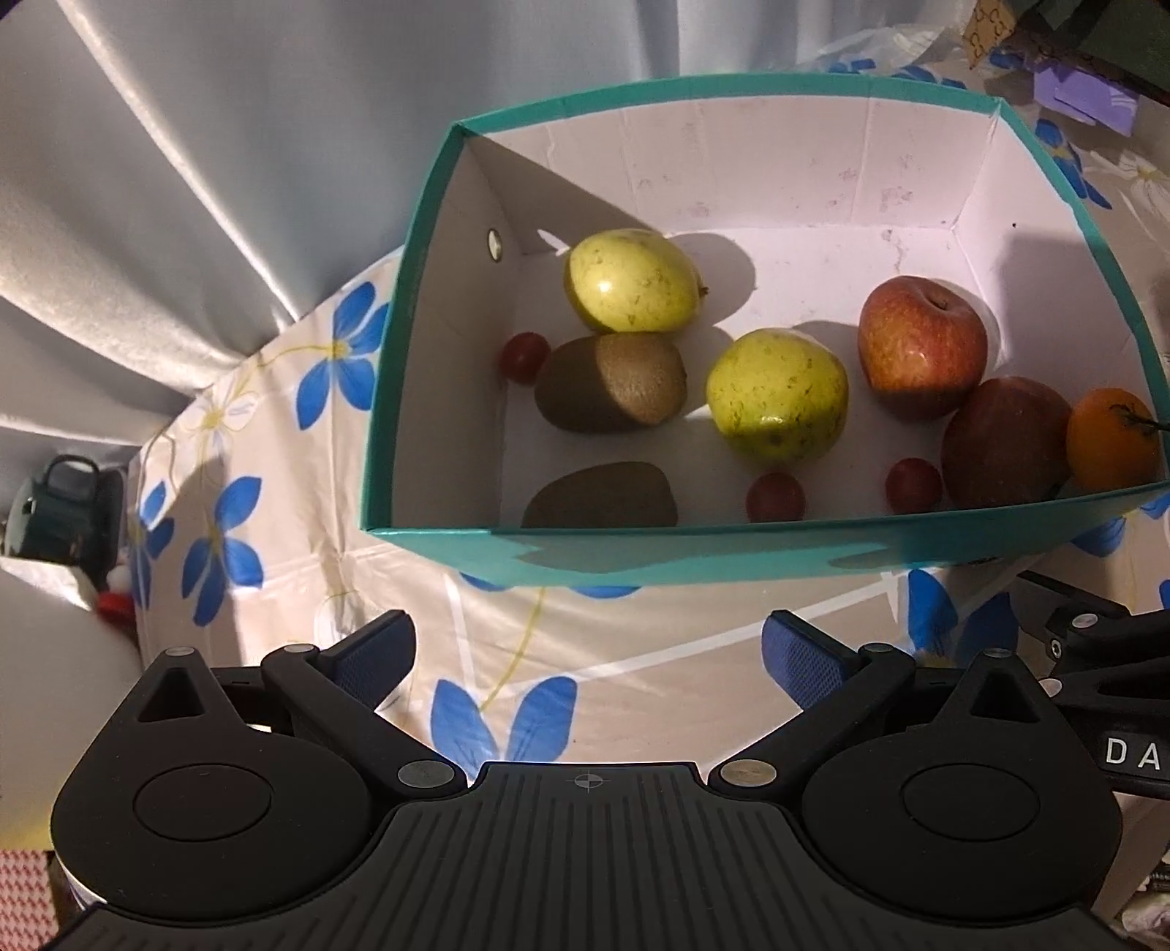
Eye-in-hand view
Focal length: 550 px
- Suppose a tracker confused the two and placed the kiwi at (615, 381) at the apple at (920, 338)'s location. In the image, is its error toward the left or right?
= right
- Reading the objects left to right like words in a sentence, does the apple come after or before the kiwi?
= after
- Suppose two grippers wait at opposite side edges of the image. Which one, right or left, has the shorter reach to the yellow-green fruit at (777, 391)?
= right
